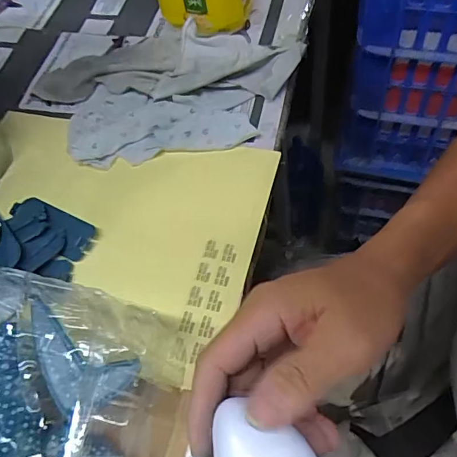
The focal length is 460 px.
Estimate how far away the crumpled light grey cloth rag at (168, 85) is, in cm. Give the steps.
Edges: (34, 94), (305, 47)
True size ≈ 27.2 cm
Size in pixels = √((305 - 34)² + (94 - 47)²) = 275 px
Depth = focal length · true size / size in pixels = 460 · 27.2 / 275 = 45.5 cm
